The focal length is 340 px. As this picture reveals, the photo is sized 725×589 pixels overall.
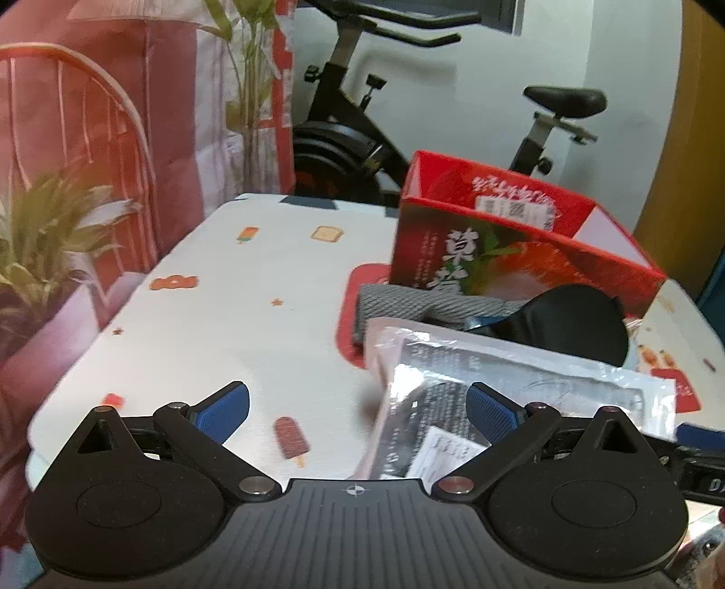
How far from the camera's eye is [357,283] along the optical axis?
0.40 m

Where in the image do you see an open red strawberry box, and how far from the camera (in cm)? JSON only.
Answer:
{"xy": [508, 245], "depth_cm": 28.4}

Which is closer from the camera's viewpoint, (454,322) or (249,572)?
(249,572)

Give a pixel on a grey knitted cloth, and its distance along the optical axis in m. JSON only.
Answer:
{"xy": [408, 304], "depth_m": 0.287}

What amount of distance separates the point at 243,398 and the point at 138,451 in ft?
0.20

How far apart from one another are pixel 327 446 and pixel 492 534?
0.21 m

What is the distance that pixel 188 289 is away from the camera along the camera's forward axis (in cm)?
35.8

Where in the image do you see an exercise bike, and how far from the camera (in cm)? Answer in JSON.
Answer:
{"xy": [363, 113], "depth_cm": 81.5}

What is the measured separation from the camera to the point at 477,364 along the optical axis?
176mm

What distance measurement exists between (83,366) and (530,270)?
1.463 ft

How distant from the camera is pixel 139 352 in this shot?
0.911 ft

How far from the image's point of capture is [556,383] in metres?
0.17

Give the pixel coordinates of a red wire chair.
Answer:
[68, 113]

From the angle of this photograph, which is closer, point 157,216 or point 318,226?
point 157,216

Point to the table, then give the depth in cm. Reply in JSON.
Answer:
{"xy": [254, 317], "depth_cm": 33.6}

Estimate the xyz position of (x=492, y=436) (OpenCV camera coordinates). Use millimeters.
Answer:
(47, 46, 106)

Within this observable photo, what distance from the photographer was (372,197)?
3.095ft

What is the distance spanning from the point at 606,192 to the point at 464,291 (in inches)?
31.55

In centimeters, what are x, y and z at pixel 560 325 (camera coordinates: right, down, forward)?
(15.8, 1.7, 23.0)

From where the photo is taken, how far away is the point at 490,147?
1.04m

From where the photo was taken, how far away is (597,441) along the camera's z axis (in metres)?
0.07

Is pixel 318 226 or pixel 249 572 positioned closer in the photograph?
pixel 249 572

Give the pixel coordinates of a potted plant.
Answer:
[41,245]
